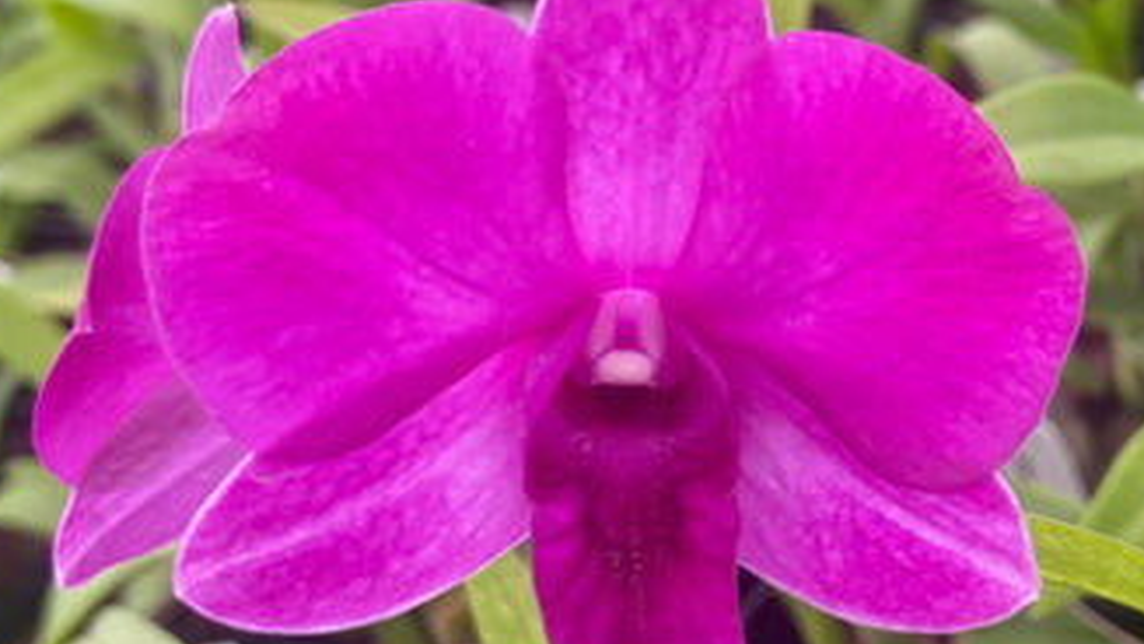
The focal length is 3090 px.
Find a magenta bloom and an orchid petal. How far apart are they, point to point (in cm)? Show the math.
Magenta bloom: pixel (606, 316), depth ≈ 24.5 cm
Orchid petal: pixel (879, 260), depth ≈ 23.8 cm
Gap in the image plane ≈ 2.2 cm
Depth gap = 24.5 - 23.8 = 0.7 cm
Distance = √(gap in the image plane² + depth gap²) = √(2.2² + 0.7²) = 2.3 cm
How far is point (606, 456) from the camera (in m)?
0.24
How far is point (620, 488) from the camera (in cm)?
24.2
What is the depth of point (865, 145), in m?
0.23
